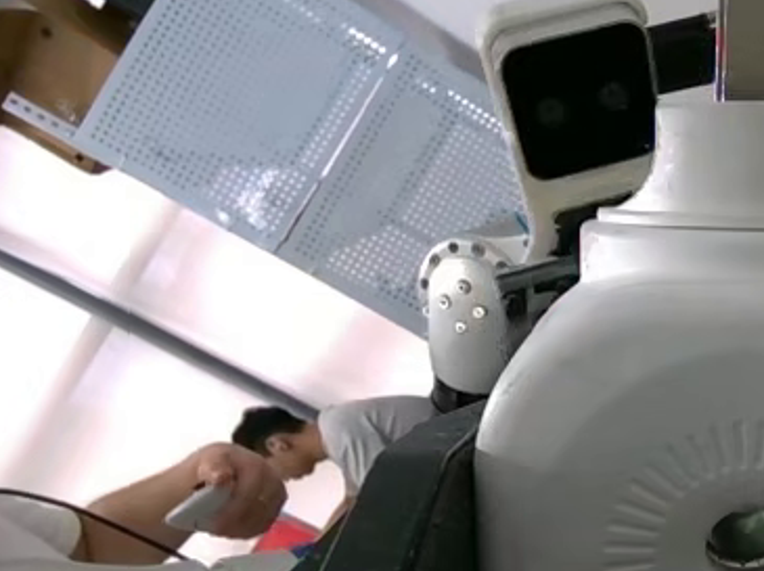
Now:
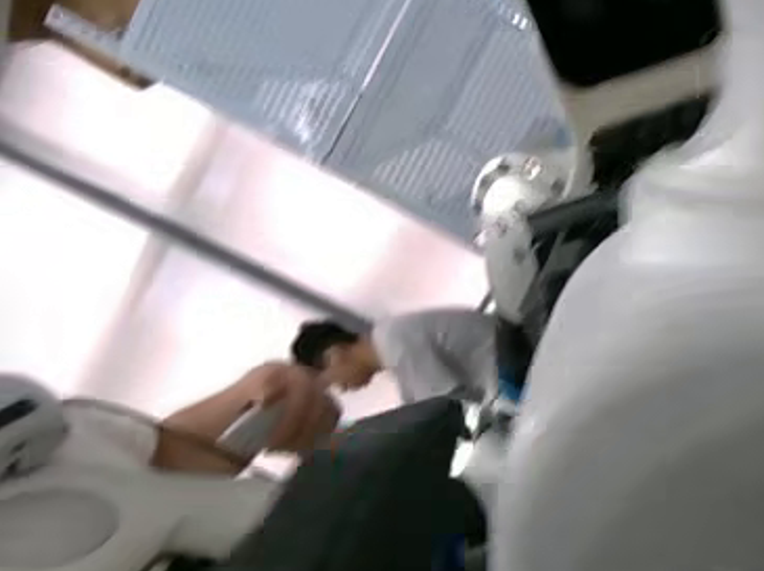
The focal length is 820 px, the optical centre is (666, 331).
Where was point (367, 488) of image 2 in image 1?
on the gripper
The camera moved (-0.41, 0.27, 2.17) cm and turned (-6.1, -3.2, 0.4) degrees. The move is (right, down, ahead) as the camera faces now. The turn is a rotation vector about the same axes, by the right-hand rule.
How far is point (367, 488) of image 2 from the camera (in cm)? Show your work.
Match in image 1: it moves with the camera, so can't triangulate
Depth by eye ≈ 7.4 cm
